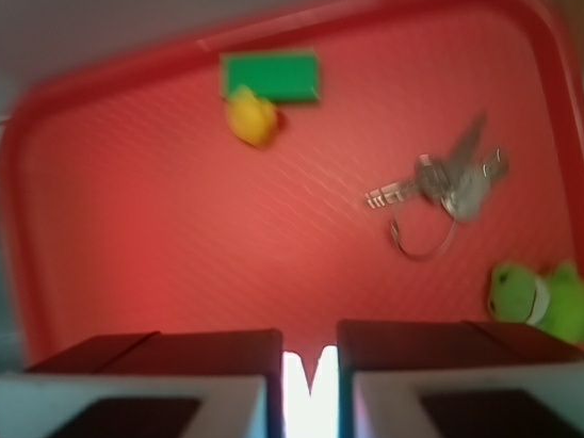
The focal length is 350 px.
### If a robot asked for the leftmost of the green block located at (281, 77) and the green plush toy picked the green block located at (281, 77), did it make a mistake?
No.

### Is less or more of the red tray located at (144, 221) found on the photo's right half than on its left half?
Less.

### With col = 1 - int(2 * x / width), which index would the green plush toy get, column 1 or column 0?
Column 0.

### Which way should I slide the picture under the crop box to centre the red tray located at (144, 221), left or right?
Right.

